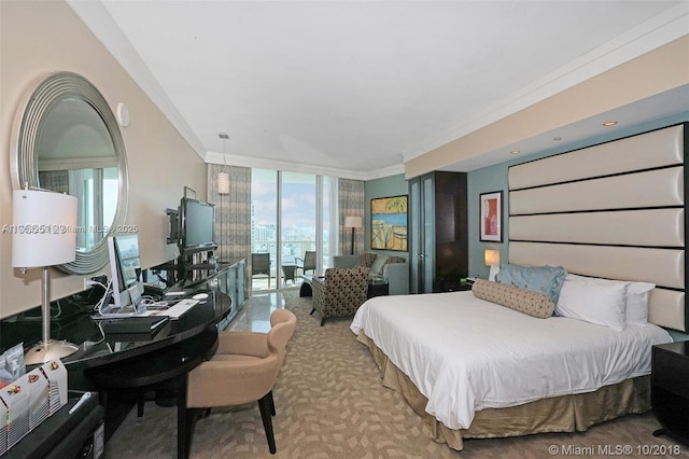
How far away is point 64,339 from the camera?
1.33 metres

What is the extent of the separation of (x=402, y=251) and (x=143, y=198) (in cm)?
471

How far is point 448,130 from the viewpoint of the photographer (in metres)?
3.95

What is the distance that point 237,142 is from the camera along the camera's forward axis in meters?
4.66

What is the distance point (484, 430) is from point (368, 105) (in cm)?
308

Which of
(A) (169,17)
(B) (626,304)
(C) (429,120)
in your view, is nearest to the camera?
(A) (169,17)

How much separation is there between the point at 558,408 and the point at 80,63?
374cm

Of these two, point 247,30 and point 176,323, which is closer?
point 176,323

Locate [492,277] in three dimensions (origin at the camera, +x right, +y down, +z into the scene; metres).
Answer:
(1.85, 0.60, 3.58)

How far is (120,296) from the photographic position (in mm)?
1533

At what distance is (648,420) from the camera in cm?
214

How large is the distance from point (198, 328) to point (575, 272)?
3416 mm

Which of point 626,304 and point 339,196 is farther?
point 339,196

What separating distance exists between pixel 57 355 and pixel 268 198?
5194 mm

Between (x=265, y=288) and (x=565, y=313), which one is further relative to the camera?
(x=265, y=288)

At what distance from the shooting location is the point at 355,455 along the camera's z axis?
181 cm

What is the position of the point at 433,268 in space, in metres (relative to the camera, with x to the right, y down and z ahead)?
(1.44, 0.64, 4.66)

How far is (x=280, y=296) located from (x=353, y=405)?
3828 millimetres

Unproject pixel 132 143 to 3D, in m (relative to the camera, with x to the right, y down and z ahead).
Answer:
(-1.71, -0.69, 2.32)

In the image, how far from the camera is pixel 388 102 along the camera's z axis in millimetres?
3150

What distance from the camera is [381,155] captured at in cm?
543

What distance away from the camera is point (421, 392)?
2.07 metres

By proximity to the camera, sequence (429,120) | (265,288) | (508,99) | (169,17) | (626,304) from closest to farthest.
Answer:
(169,17) → (626,304) → (508,99) → (429,120) → (265,288)
